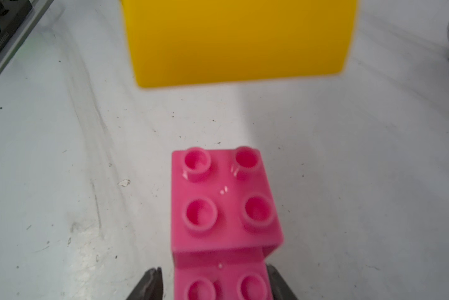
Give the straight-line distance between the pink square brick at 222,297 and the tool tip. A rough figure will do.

3cm

